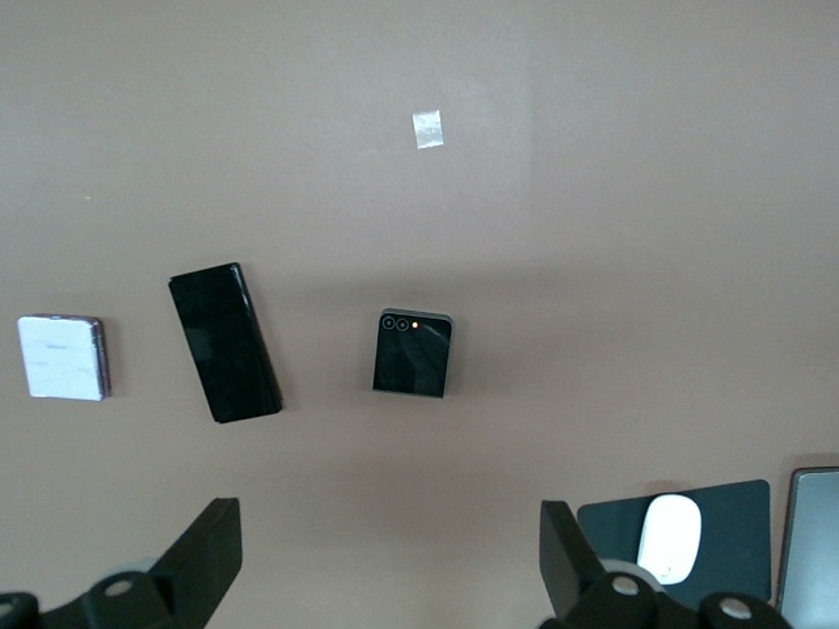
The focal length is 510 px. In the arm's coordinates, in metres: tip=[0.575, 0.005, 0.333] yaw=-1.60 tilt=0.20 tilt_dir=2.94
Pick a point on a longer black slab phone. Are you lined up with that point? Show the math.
Longer black slab phone: at (214, 304)
Going straight down, the gripper lands at: (423, 285)
Error right in the picture ≈ -0.207 m
Error up in the picture ≈ -0.014 m
Picture right, in the arm's axes = (cos(yaw), sin(yaw)) = (cos(-1.60), sin(-1.60)) = (-0.029, -1.000)
Picture up, in the arm's axes = (-sin(yaw), cos(yaw)) = (1.000, -0.029)
Move = error right × picture right + error up × picture up = -0.207 × (-0.029, -1.000) + (-0.014) × (1.000, -0.029) = (-0.008, 0.207) m
New position = tip + move = (0.575, 0.005) + (-0.008, 0.207) = (0.567, 0.212) m
Length of the move = √((-0.008)² + 0.207²) = 0.207 m
Lined up (within 0.02 m)? 0.207 ≥ 0.02, so no
